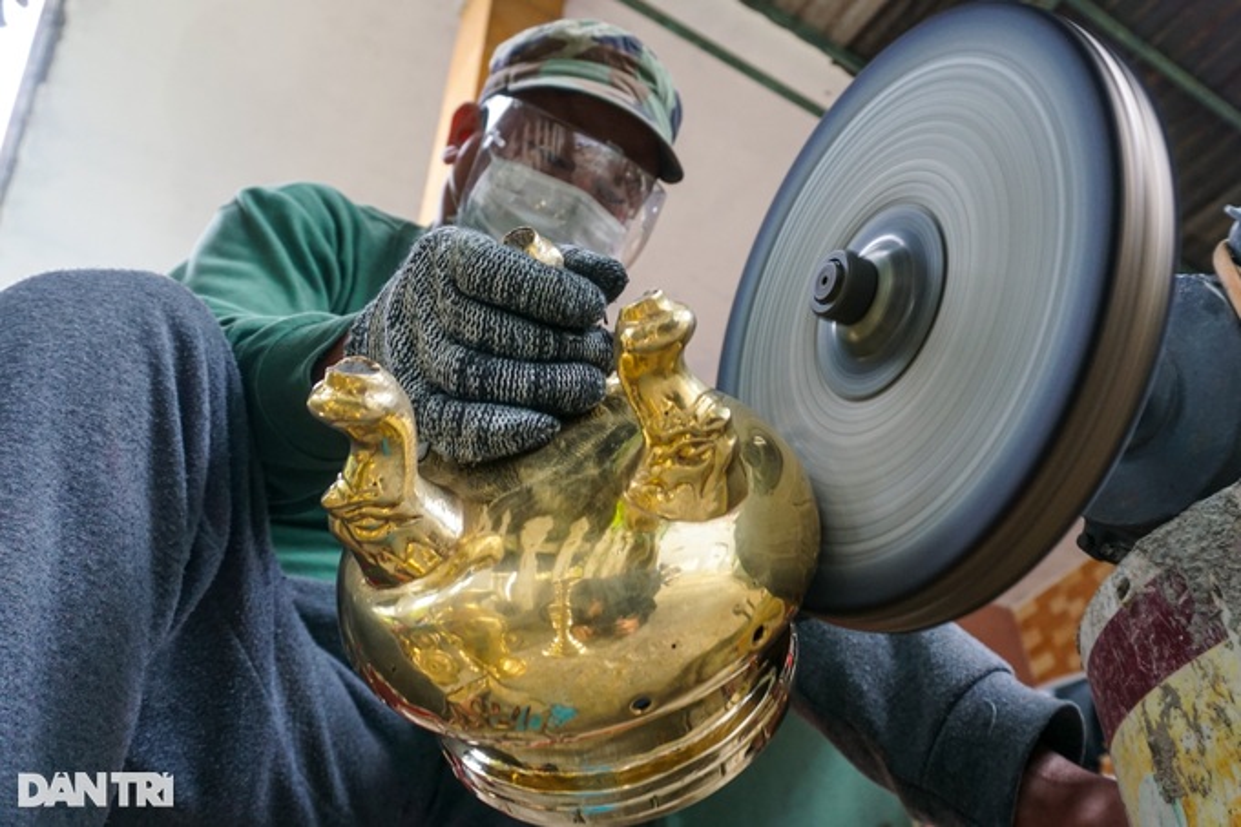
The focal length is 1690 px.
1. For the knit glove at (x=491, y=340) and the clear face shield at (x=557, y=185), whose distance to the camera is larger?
The clear face shield.
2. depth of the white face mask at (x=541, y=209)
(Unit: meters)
Maybe 1.411 meters.
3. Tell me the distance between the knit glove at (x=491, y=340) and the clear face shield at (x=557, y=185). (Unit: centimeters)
They're about 58.5 centimeters apart.
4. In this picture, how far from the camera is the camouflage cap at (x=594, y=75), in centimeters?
About 149.6 centimeters.
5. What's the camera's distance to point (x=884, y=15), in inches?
Its depth is about 75.1 inches.
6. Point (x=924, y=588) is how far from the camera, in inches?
Depth: 33.4 inches.
